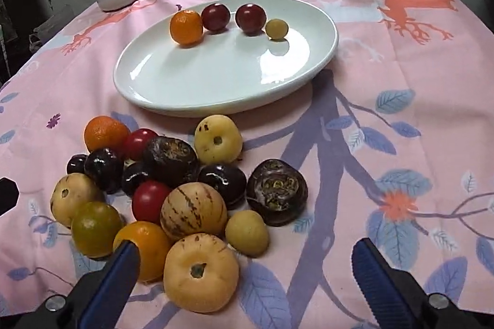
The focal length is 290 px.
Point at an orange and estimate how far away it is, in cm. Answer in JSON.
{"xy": [185, 28], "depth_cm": 32.7}
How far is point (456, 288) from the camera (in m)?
0.132
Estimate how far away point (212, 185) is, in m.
0.193
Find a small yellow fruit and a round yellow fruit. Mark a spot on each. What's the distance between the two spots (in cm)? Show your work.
Small yellow fruit: at (247, 233), depth: about 16.6 cm
Round yellow fruit: at (200, 276), depth: about 14.9 cm
Difference in the image plane: about 3.3 cm
Depth difference = 16.6 - 14.9 = 1.7 cm
Distance = sqrt(difference in the image plane^2 + depth difference^2) = sqrt(3.3^2 + 1.7^2) = 3.7 cm
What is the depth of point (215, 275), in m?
0.148
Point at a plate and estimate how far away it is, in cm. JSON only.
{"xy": [229, 72], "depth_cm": 29.9}
